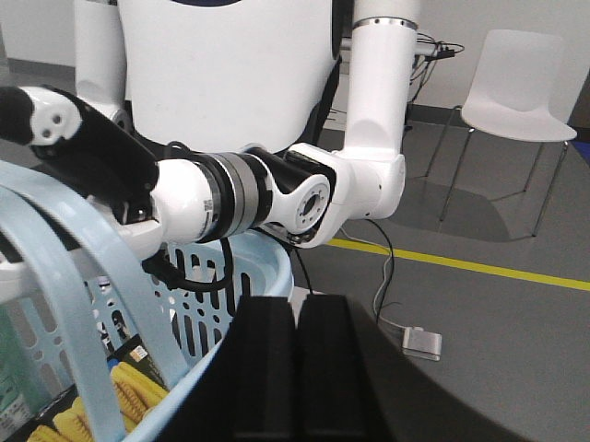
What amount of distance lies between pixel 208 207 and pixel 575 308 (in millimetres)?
1861

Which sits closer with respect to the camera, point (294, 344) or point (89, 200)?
point (294, 344)

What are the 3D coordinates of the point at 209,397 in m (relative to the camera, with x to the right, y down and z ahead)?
(-0.016, 0.034, 0.081)

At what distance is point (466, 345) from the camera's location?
153.0 centimetres

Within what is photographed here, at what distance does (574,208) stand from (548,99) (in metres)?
0.635

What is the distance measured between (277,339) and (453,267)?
192.9 centimetres

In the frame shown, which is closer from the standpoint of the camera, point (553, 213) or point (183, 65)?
point (183, 65)

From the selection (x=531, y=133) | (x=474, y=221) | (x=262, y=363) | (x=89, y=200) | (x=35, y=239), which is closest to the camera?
(x=262, y=363)

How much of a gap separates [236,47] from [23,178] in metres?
0.354

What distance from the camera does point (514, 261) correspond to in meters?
1.971

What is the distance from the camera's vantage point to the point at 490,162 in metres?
2.865

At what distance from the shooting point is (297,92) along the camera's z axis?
58.2 centimetres

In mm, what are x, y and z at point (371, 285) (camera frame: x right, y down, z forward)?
(286, 310, 1750)

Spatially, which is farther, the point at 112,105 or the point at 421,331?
the point at 421,331

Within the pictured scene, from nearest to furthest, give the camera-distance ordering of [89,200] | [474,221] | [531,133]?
[89,200] < [531,133] < [474,221]

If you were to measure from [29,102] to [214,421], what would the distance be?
18.7cm

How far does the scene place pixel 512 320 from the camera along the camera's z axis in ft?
5.412

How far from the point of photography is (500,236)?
2144 mm

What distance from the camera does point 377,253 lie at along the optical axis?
1.935 meters

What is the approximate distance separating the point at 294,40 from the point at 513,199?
2.256 meters

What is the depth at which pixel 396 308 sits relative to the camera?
1657 mm

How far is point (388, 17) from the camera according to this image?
527mm

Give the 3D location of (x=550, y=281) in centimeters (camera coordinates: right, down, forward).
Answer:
(102.9, 31.0, 187.3)
